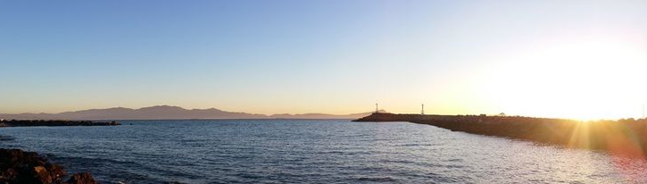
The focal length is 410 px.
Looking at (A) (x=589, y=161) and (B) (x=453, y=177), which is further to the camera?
(A) (x=589, y=161)

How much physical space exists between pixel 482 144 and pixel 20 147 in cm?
6489

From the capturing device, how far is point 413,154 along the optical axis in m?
46.9

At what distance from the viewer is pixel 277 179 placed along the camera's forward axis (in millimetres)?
28603

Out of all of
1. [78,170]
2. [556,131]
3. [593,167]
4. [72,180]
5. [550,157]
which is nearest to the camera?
[72,180]

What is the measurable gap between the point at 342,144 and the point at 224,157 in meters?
23.3

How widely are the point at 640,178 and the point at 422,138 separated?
4153 cm

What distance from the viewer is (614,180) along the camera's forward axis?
30621 millimetres

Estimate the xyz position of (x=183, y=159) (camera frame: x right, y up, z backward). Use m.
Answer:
(-14.00, -6.74, -39.54)

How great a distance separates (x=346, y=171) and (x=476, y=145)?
114 ft

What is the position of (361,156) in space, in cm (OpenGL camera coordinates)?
(398, -689, -4364)

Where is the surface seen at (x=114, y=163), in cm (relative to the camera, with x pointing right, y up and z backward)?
(-1947, -663, -3648)

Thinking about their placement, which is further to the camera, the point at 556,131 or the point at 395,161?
the point at 556,131

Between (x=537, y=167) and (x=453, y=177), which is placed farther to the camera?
(x=537, y=167)

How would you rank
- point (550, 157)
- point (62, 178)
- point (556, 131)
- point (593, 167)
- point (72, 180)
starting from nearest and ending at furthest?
point (72, 180)
point (62, 178)
point (593, 167)
point (550, 157)
point (556, 131)

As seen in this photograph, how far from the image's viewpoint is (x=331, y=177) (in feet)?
98.2

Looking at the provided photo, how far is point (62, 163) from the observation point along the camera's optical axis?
3589 centimetres

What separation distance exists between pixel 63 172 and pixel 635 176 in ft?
139

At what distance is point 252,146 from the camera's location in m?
56.5

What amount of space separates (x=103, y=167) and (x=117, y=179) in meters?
6.95

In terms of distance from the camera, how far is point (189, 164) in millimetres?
35765

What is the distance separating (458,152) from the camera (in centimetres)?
4961

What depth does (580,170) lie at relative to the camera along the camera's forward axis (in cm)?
3573
